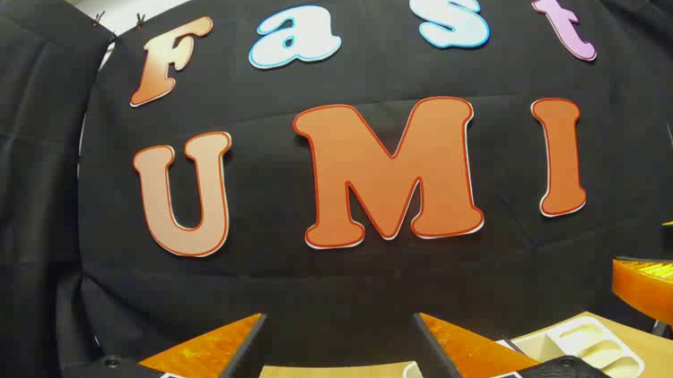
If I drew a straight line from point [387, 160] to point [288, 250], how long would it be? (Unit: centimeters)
30.4 cm
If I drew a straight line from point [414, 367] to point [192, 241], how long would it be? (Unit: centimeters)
57.6 cm
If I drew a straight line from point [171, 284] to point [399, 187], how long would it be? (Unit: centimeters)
65.4 cm
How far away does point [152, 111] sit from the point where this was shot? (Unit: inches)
24.9 in
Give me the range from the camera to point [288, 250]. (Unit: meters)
0.608 m
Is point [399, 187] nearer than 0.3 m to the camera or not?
no
